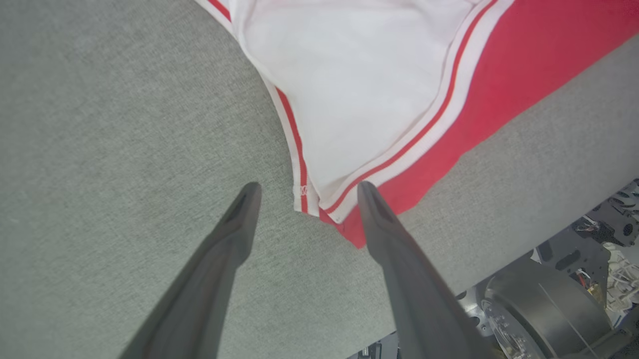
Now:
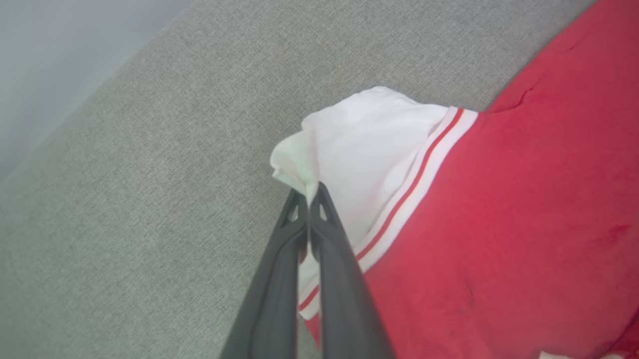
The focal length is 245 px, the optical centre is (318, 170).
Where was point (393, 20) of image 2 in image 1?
out of view
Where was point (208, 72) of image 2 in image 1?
out of view
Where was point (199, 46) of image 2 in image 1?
out of view
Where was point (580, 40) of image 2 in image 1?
out of view
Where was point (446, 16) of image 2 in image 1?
out of view
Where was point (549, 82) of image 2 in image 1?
out of view
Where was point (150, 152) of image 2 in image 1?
out of view
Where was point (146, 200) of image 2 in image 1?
out of view
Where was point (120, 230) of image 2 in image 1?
out of view
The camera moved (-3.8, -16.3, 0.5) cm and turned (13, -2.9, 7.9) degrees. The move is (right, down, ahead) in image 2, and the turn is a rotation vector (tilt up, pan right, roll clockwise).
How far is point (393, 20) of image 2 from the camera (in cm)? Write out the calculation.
Same point in image 1: out of view, so can't triangulate
Depth by eye: about 18.1 cm
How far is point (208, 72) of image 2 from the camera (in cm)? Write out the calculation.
Same point in image 1: out of view, so can't triangulate
Depth by eye: about 18.2 cm
